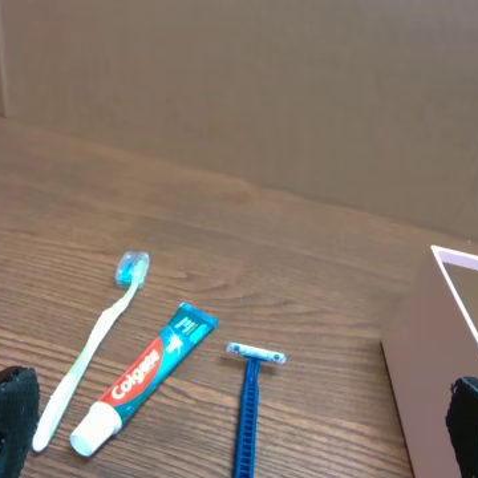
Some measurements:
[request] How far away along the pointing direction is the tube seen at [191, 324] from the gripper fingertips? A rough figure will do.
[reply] Measured along the approach axis, the fingertips are short of the tube by 203 mm.
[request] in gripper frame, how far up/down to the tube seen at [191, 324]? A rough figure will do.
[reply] The gripper's vertical error to the tube seen at [191, 324], expressed in its own frame, is 135 mm down.
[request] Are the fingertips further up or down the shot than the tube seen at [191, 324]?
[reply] In the shot, the fingertips appear further down.
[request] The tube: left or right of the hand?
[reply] To grasp the tube, the jaws have to slide left.
